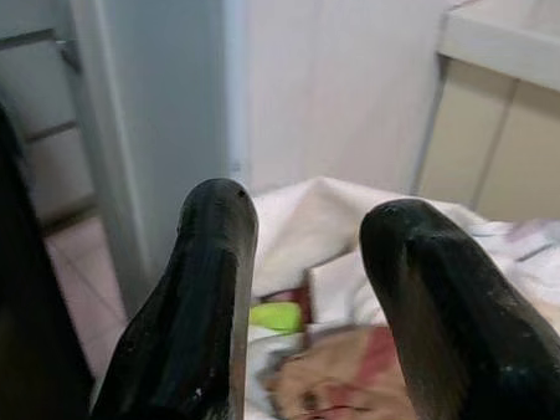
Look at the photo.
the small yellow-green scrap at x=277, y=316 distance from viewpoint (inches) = 12
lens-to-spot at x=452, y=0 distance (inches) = 15
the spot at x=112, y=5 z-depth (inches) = 13
